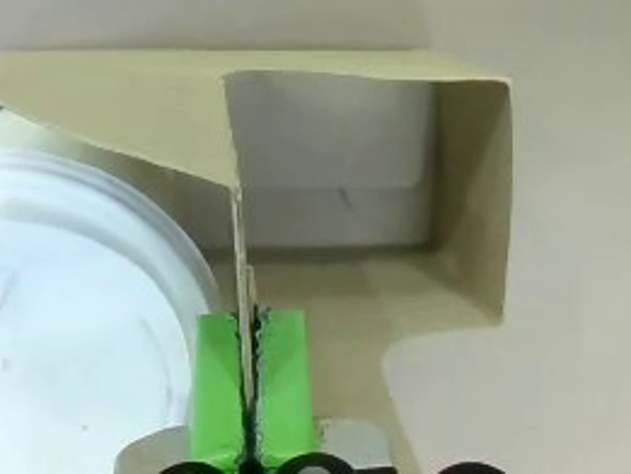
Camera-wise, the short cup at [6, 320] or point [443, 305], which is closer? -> the short cup at [6, 320]
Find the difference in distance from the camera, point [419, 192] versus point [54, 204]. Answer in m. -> approximately 0.205 m
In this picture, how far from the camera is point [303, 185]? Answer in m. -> approximately 0.357 m
